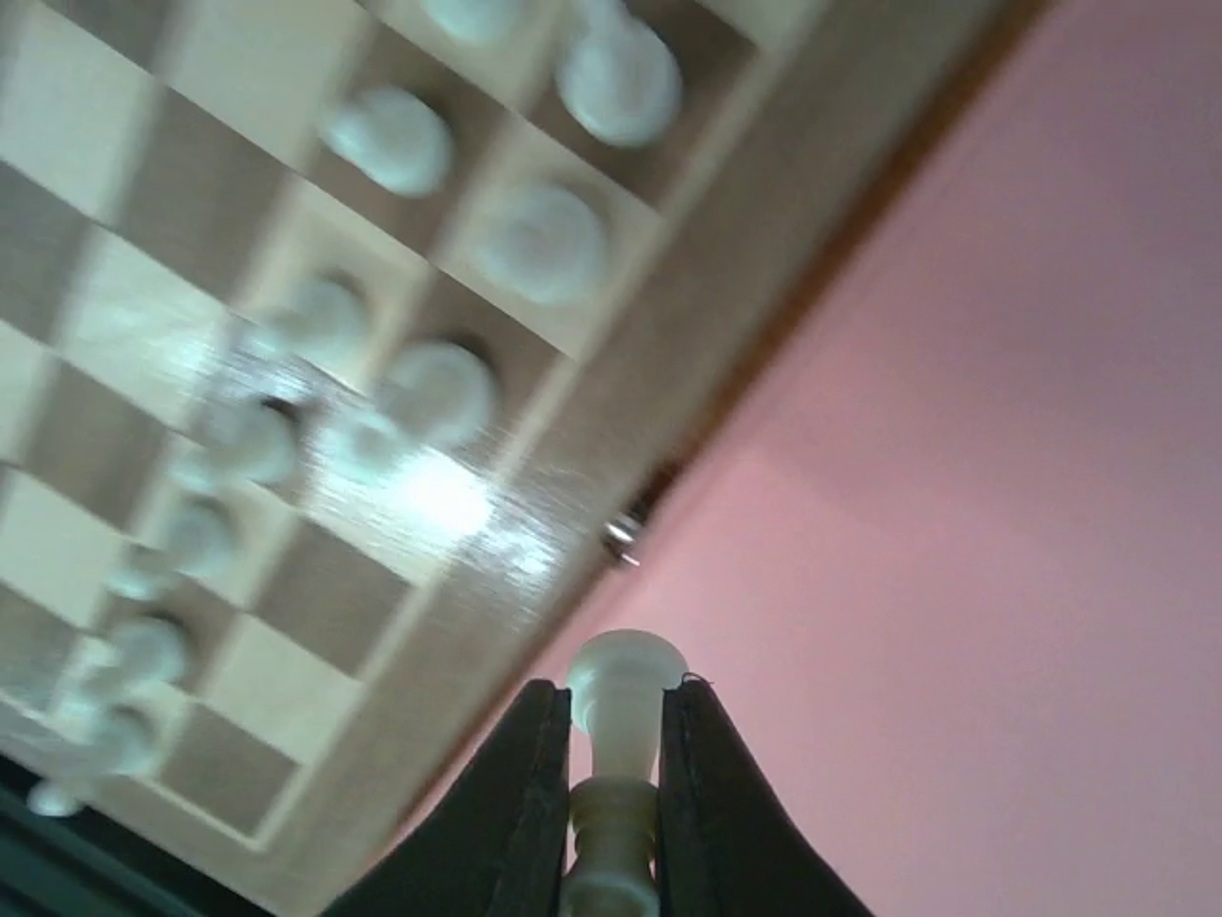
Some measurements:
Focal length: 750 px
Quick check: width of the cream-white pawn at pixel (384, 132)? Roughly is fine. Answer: 16mm
